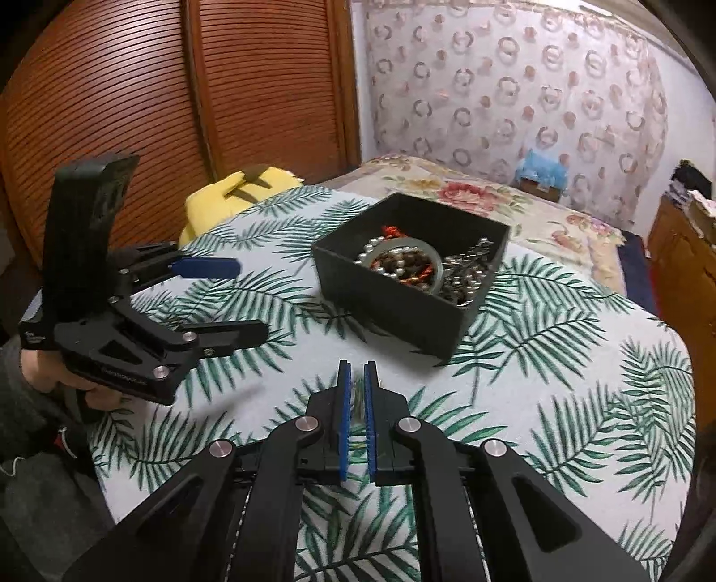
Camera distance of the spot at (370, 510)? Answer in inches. That's 4.8 inches.
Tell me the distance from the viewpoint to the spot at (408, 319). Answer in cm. The camera is 18.7 centimeters from the spot at (408, 319).
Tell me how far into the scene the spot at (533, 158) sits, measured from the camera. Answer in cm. About 144.3 centimeters from the camera.
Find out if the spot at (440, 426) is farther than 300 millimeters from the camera Nope
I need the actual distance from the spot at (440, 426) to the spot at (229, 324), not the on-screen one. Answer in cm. It comes to 14.1 centimeters.
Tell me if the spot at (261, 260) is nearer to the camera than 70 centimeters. Yep
